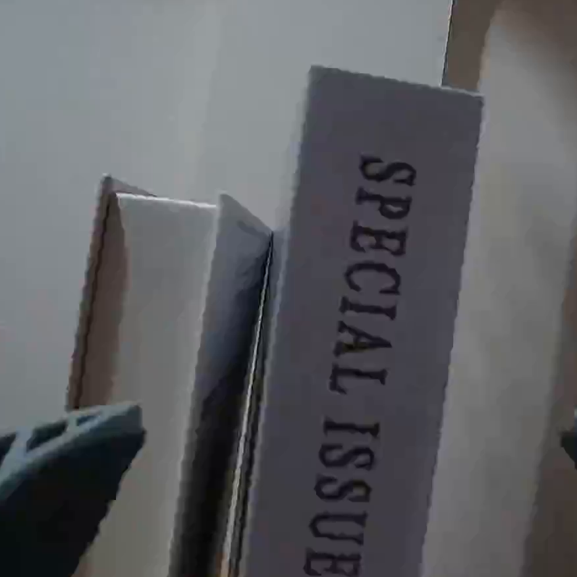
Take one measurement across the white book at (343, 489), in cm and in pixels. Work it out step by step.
Actual size: about 4.0 cm
Endpoints: (251, 477), (428, 500)
Size in the image = sqrt((428 - 251)^2 + (500 - 477)^2) = 178 px
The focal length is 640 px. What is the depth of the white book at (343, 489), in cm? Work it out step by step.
Depth = focal length * actual size / size in the image = 640 * 4.0 / 178 = 14.4 cm
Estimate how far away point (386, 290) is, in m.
0.142
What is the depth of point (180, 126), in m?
1.482
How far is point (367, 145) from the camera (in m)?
0.142
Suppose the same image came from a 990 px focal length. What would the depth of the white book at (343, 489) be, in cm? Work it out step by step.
Depth = focal length * actual size / size in the image = 990 * 4.0 / 178 = 22.2 cm
